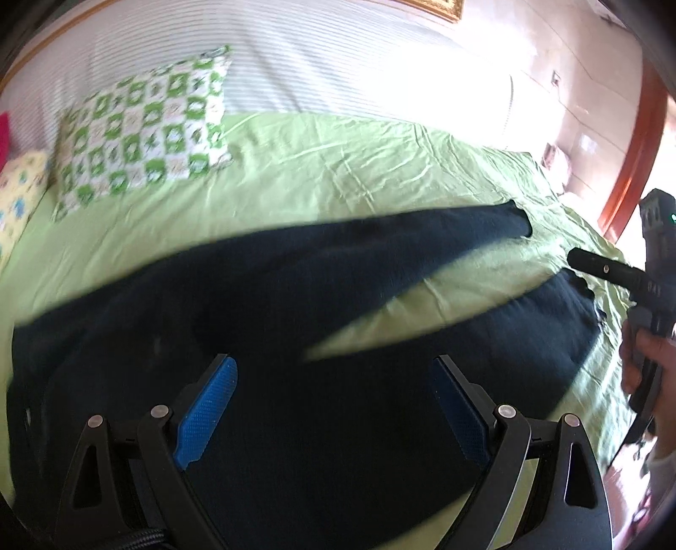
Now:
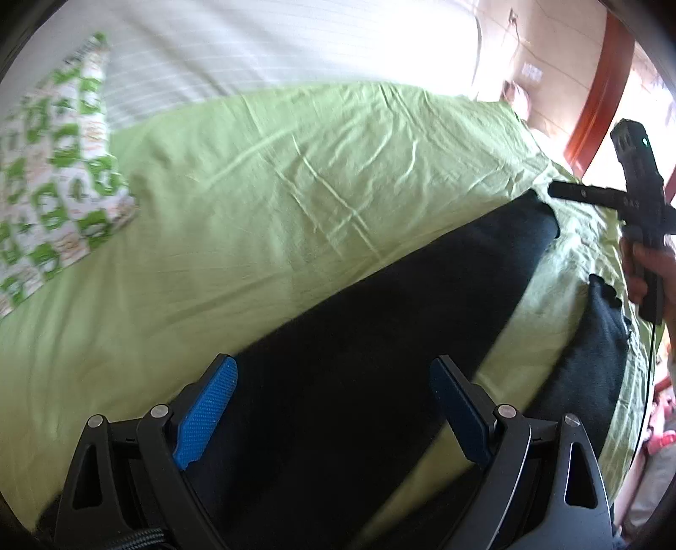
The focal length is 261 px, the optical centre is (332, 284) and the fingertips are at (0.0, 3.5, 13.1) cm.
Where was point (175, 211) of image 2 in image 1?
[255, 169]
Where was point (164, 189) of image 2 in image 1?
[250, 156]
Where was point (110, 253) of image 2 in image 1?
[203, 181]
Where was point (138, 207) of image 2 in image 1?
[232, 161]
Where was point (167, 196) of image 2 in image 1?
[251, 160]
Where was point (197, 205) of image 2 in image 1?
[270, 169]
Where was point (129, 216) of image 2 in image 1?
[224, 164]
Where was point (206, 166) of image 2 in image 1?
[281, 151]
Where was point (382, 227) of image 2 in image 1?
[383, 201]
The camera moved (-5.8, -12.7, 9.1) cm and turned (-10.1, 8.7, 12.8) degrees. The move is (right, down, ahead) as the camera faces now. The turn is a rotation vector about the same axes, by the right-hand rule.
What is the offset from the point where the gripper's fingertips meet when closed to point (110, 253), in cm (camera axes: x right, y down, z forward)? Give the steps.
Same point in image 1: (203, 181)
Lens distortion: too large to triangulate
Estimated depth ≈ 17.8 cm
Right of the camera ≈ -21.0 cm
Down from the camera ≈ -2.9 cm
Offset = (right, down, depth) - fingertips = (-21.0, -2.9, 17.8) - (0.0, 3.5, 13.1) = (-21.0, -6.4, 4.7) cm
Would the fingertips close on that exact spot? no
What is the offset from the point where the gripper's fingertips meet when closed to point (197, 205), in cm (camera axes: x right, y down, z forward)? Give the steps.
Same point in image 1: (270, 169)
Lens distortion: too large to triangulate
Estimated depth ≈ 21.9 cm
Right of the camera ≈ -12.9 cm
Down from the camera ≈ -7.6 cm
Offset = (right, down, depth) - fingertips = (-12.9, -7.6, 21.9) - (0.0, 3.5, 13.1) = (-12.9, -11.1, 8.8) cm
Would the fingertips close on that exact spot? no
